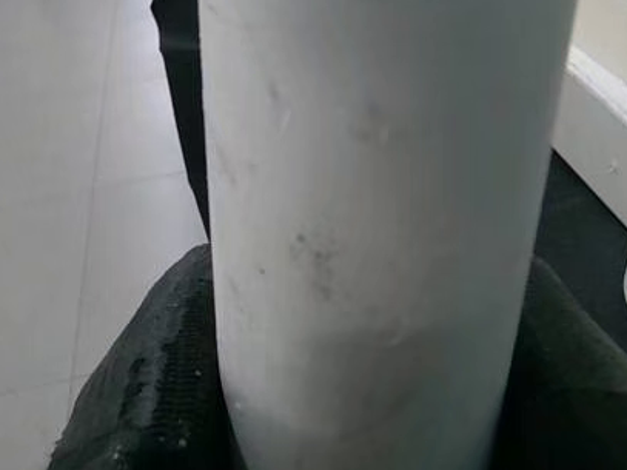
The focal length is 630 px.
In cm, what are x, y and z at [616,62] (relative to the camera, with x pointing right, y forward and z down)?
(15.5, 31.1, -8.8)

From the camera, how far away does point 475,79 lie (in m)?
0.051

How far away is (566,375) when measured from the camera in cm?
6.2

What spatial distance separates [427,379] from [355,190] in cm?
1.9

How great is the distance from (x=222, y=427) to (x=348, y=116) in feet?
0.113

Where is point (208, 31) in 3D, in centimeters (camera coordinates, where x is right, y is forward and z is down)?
(-1.0, 5.5, -1.8)

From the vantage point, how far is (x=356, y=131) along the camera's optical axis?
0.166 ft

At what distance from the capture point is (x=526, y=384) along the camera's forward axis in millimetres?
64

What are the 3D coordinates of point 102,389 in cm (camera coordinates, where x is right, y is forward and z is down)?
(-2.1, 6.3, 1.6)

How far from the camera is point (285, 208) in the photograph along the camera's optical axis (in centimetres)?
5.2

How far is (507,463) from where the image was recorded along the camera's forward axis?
0.064 meters

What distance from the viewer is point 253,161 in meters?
0.053

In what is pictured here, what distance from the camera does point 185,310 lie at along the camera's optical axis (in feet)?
0.229

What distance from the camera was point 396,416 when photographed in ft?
0.187

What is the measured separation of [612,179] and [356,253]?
0.253 m

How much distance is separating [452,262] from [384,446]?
1.9 centimetres
